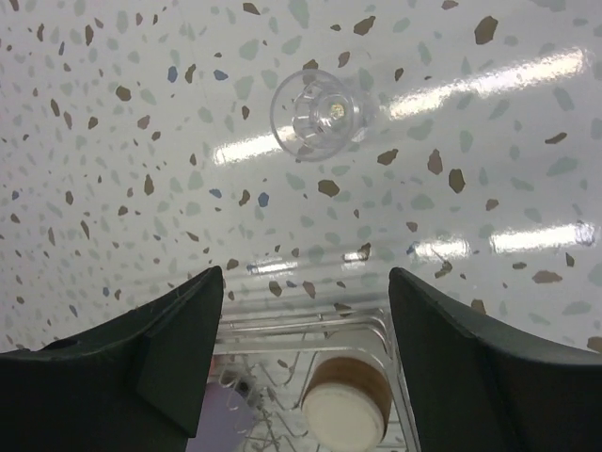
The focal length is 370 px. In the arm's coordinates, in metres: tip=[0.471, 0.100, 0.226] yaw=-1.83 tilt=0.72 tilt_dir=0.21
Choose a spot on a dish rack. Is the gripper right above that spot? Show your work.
Dish rack: at (266, 357)
Spot straight below the gripper: (389, 201)
Gap right in the image ≈ -0.137 m
Gap up in the image ≈ -0.198 m
Image right, in the arm's axes = (cos(yaw), sin(yaw)) = (cos(-1.83), sin(-1.83)) = (-0.256, -0.967)
Image up, in the arm's axes = (-sin(yaw), cos(yaw)) = (0.967, -0.256)
Move = gap right × image right + gap up × image up = -0.137 × (-0.256, -0.967) + (-0.198) × (0.967, -0.256) = (-0.156, 0.183) m
Goal = tip + move = (0.471, 0.100) + (-0.156, 0.183) = (0.315, 0.283) m
Distance to move = √((-0.156)² + 0.183²) = 0.240 m
Lined up (within 0.02 m)? 0.240 ≥ 0.02, so no
